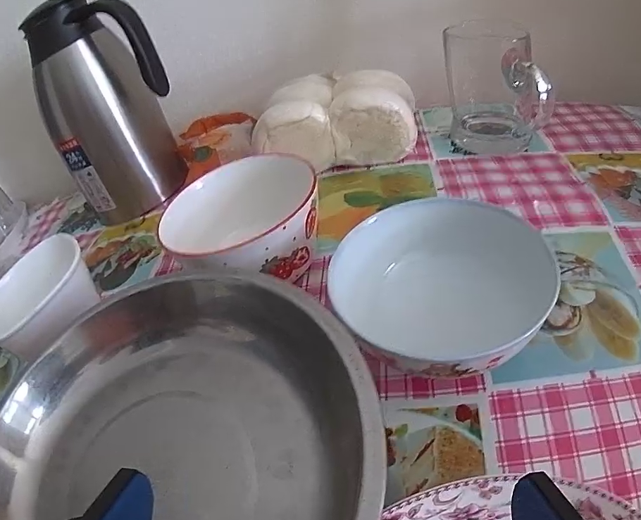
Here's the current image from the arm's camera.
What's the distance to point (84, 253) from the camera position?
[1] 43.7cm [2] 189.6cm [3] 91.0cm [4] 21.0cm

1

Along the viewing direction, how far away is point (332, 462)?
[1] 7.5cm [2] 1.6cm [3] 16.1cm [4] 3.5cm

3

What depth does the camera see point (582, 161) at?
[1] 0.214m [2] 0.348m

2

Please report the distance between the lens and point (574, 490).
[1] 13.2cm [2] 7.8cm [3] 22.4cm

1

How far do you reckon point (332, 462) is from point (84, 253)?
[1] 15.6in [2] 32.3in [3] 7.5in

1

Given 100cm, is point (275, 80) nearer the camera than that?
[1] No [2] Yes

2

